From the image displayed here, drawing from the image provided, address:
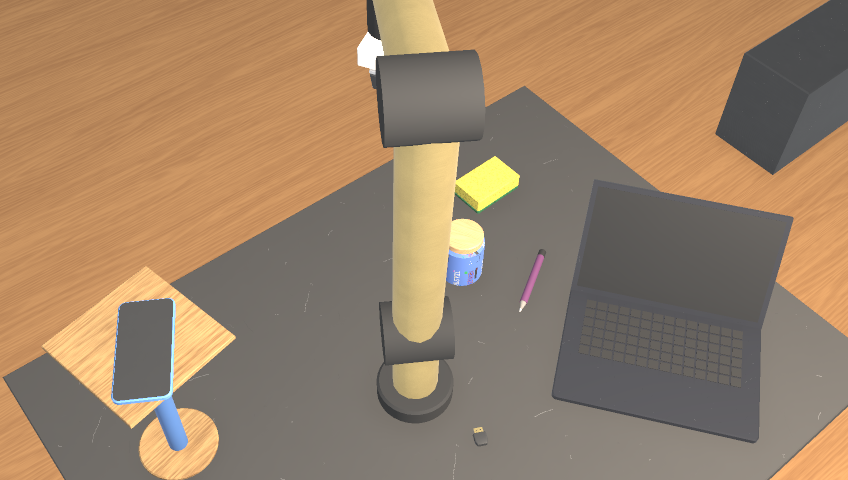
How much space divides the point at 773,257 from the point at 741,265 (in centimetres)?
5.2

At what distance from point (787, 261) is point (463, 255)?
1.52 metres

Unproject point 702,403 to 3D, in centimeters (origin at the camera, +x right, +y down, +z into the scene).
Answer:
(44.2, 26.0, 148.5)

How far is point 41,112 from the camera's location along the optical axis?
120.03 inches

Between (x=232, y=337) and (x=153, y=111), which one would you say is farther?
(x=153, y=111)

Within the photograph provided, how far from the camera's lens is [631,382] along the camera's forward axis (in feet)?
4.94

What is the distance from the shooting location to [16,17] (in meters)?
3.36

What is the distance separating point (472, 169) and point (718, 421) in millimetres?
659

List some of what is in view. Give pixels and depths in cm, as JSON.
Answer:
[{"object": "marker", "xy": [532, 278], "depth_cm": 163.4}, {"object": "sponge", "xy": [486, 184], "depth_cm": 174.4}]

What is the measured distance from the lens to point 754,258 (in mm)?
1543

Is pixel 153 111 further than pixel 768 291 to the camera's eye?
Yes

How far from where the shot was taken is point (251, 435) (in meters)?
1.45

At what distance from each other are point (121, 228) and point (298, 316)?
1350 mm

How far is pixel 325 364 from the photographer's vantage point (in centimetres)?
153.0

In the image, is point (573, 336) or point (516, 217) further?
point (516, 217)

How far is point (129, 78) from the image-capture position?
3.16 metres

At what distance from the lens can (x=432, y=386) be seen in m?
1.45

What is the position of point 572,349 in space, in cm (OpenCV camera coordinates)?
(24.5, 18.1, 154.4)
